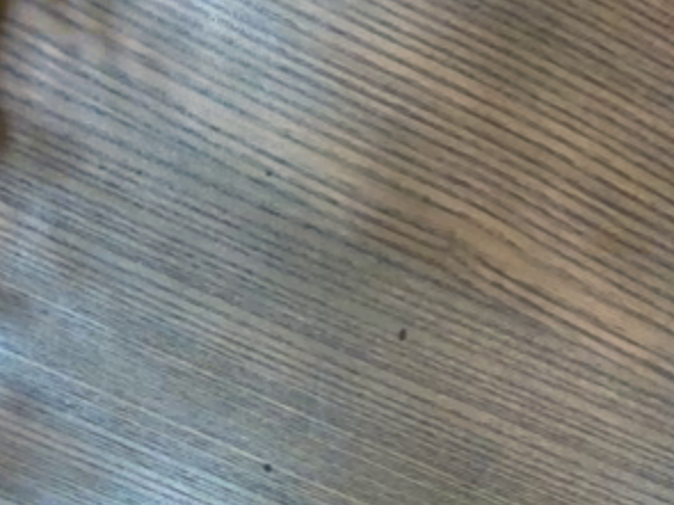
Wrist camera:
the spot at (x=257, y=44) z distance from camera (cm):
16.1
the spot at (x=366, y=90) camera range (cm):
15.8
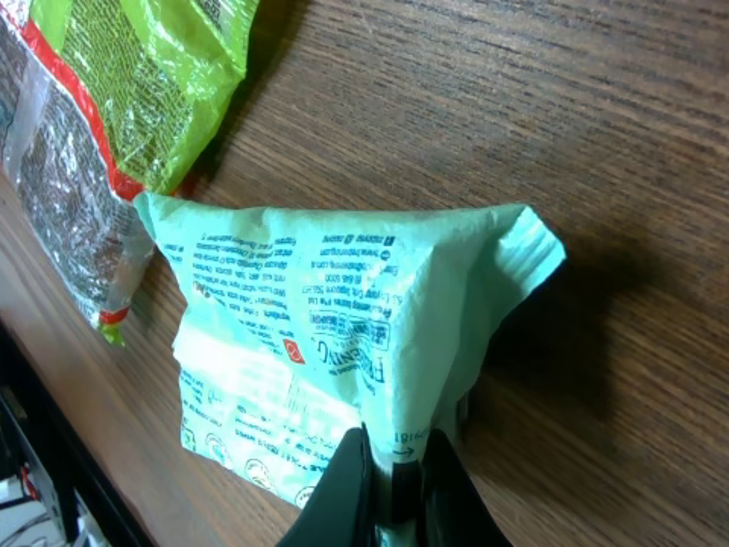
the spot at (x=8, y=412) z distance from camera (cm):
39.4
the spot at (x=58, y=99) camera range (cm):
17.4
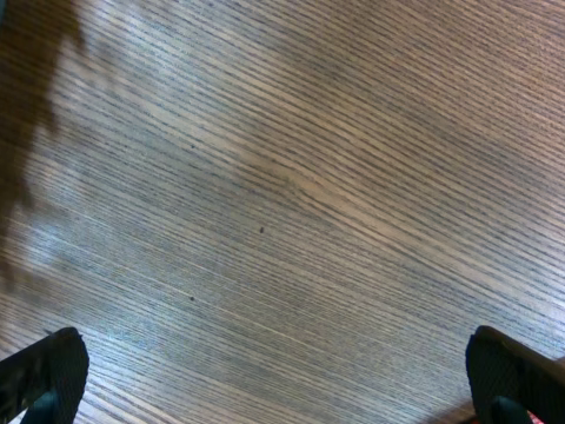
the spot at (x=285, y=145) z distance from camera (cm):
15.6
the spot at (x=386, y=251) camera range (cm):
16.2
